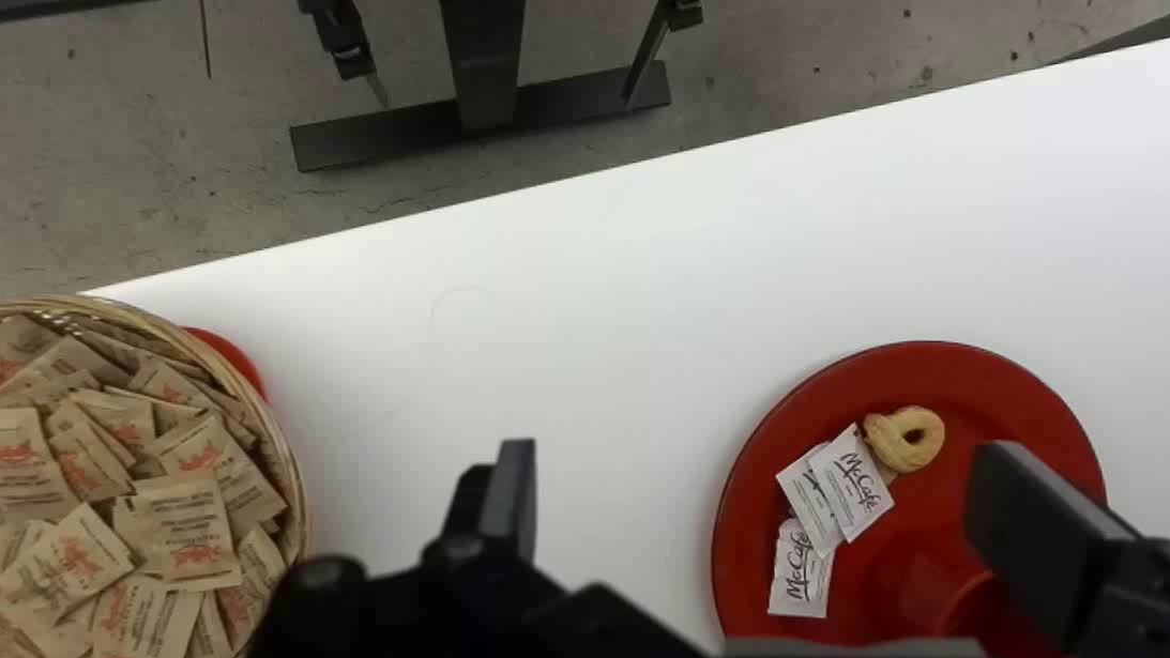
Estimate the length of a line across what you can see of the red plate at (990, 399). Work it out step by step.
Real size ≈ 24.6 cm
Opposite edges: (714, 596), (1043, 384)
Size in the image = √((1043 − 714)² + (596 − 384)²) = 391 px
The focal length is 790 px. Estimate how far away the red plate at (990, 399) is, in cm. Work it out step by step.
Depth = focal length × real size ÷ size in the image = 790 × 24.6 ÷ 391 = 49.7 cm
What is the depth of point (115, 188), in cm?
118.6
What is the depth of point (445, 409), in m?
0.462
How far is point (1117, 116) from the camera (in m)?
0.489
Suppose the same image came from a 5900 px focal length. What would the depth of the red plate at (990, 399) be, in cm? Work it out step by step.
Depth = focal length × real size ÷ size in the image = 5900 × 24.6 ÷ 391 = 371.2 cm
